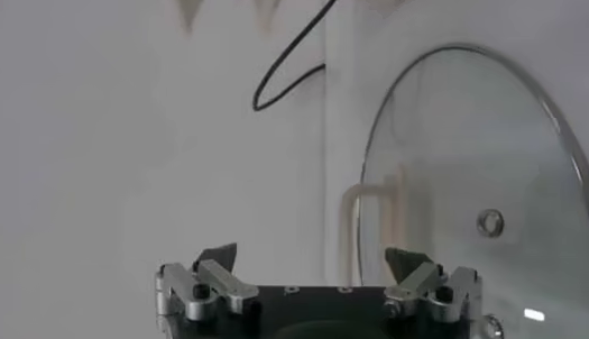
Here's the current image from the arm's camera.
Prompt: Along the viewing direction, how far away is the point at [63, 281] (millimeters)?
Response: 526 millimeters

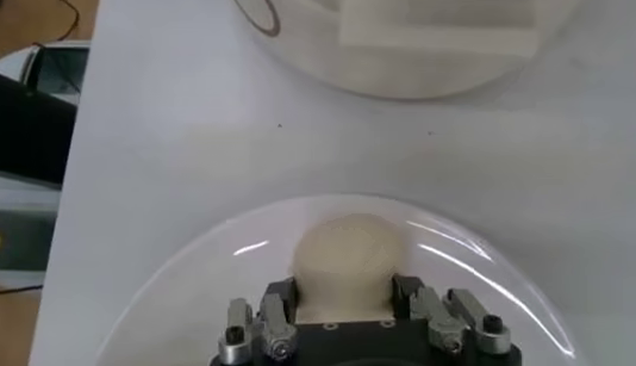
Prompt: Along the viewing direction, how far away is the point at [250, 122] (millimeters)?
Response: 298 millimeters

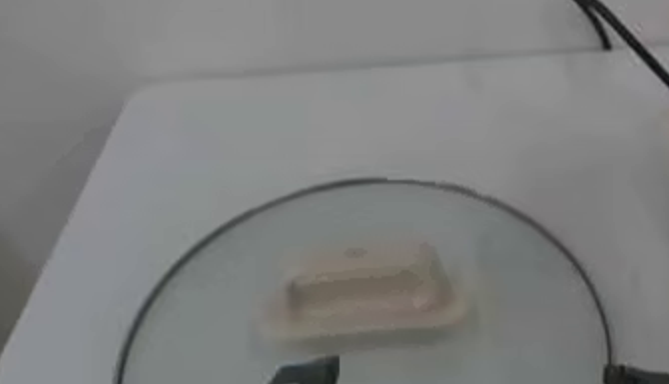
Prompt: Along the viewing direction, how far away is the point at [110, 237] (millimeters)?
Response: 479 millimeters

